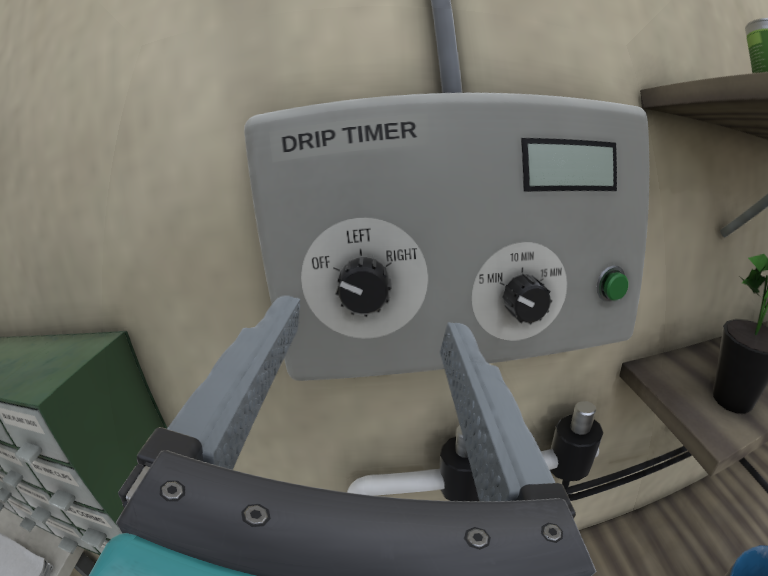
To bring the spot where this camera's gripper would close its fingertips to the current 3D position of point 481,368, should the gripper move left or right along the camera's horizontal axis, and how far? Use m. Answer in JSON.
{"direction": "right", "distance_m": 0.042}

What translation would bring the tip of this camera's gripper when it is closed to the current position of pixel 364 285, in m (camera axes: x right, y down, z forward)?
(-0.006, -0.020, 0.048)

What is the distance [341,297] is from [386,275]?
0.100 feet

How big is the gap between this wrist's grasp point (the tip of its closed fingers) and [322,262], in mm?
83

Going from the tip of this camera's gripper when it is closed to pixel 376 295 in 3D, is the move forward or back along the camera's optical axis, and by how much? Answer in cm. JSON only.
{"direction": "forward", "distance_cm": 5.1}

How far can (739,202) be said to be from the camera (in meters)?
0.285

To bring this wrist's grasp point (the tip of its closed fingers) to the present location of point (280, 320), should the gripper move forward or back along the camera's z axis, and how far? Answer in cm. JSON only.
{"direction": "back", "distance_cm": 3.0}

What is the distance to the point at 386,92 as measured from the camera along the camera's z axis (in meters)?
0.260

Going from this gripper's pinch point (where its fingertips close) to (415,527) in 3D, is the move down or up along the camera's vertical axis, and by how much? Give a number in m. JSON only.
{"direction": "down", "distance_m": 0.022}

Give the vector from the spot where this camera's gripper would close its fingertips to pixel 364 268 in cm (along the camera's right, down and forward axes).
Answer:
(-0.6, -3.0, 4.6)

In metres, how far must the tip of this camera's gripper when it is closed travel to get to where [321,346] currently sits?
0.099

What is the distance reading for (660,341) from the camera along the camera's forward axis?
344 millimetres

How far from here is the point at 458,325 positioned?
0.532 feet

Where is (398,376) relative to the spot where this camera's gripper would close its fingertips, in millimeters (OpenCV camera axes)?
(20, 69, 179)

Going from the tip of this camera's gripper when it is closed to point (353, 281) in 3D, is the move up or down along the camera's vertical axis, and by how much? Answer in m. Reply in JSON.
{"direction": "up", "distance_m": 0.022}

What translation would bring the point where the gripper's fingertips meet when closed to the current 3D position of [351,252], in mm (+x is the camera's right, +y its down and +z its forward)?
(-15, -41, 64)

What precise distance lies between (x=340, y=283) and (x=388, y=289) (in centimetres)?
3.0

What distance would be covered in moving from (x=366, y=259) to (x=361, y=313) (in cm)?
3.4

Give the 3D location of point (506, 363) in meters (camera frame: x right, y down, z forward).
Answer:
(0.124, 0.077, 0.344)

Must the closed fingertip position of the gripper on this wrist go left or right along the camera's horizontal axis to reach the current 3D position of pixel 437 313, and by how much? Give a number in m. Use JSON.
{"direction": "right", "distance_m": 0.043}
